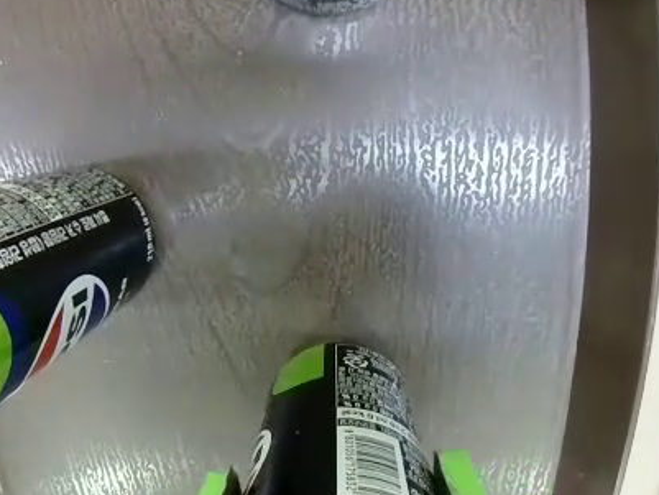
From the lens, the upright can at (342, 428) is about 13.6 centimetres away.
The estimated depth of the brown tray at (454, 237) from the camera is 20.2 centimetres.
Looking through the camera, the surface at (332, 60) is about 19.0 centimetres away.
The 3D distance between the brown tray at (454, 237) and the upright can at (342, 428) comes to 9.0 centimetres.
